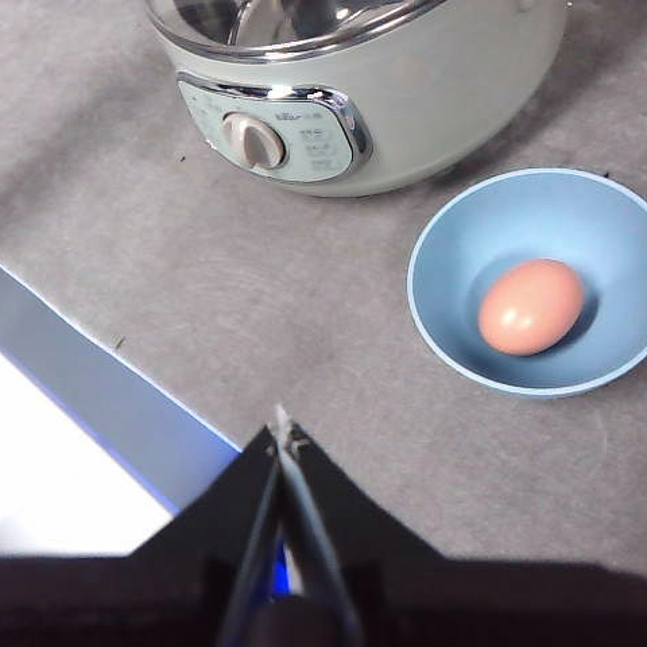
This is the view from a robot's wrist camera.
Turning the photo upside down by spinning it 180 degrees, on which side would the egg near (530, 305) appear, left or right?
left

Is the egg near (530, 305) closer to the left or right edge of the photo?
right

